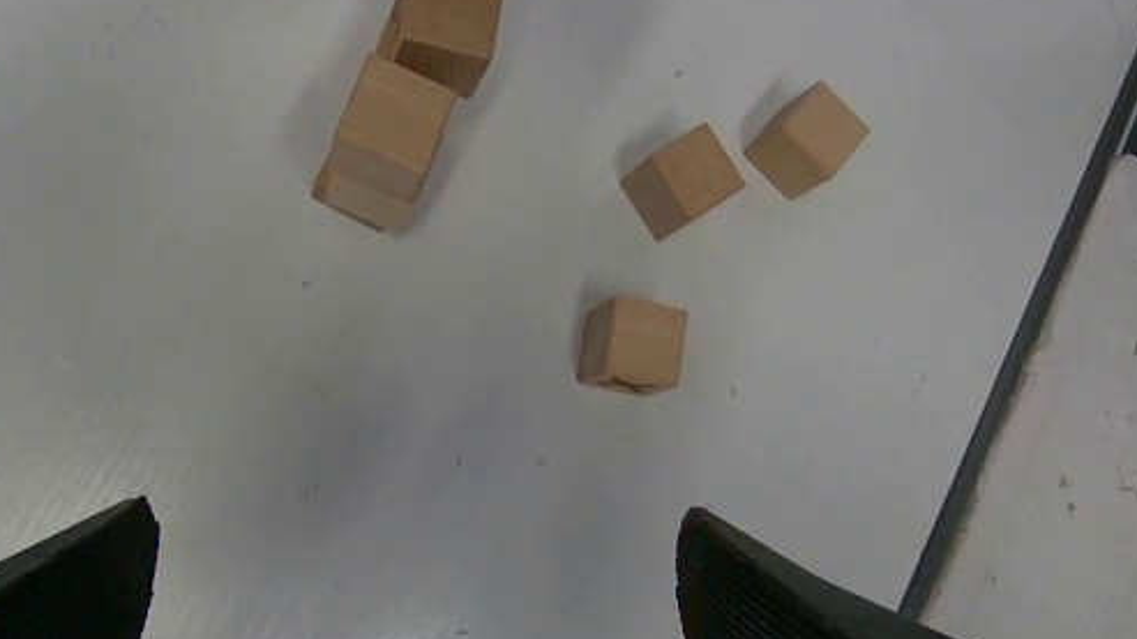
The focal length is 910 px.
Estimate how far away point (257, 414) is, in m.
0.329
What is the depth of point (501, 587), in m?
0.343
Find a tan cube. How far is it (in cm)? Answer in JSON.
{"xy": [630, 335], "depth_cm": 33.3}
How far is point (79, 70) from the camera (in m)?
0.327
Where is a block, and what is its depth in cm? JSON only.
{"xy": [801, 151], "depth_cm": 36.0}
